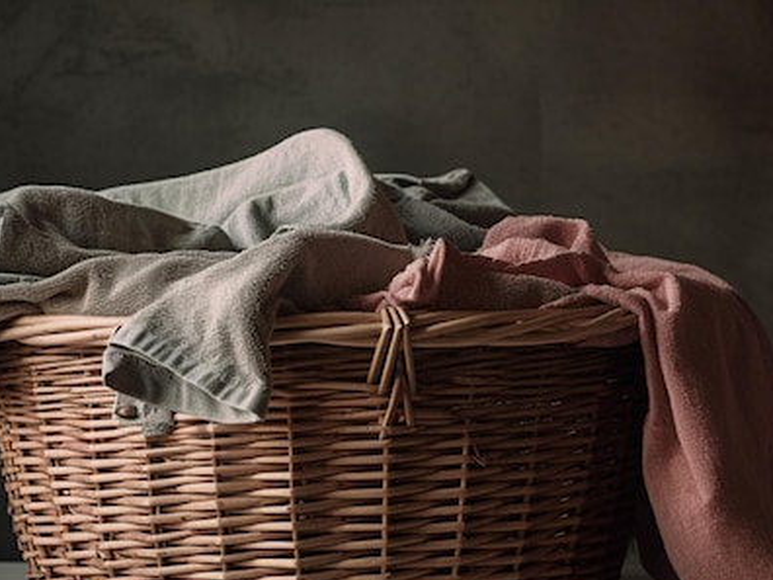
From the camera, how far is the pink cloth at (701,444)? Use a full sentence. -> The range from the camera to the pink cloth at (701,444) is 1.76 m.
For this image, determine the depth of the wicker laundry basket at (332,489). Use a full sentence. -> As far as I can tell, the wicker laundry basket at (332,489) is 1.72 m from the camera.
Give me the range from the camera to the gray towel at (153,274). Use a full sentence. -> From where the picture was taken, the gray towel at (153,274) is about 1.74 m away.
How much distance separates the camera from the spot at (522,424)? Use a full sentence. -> From where the picture was taken, the spot at (522,424) is about 1.76 m away.
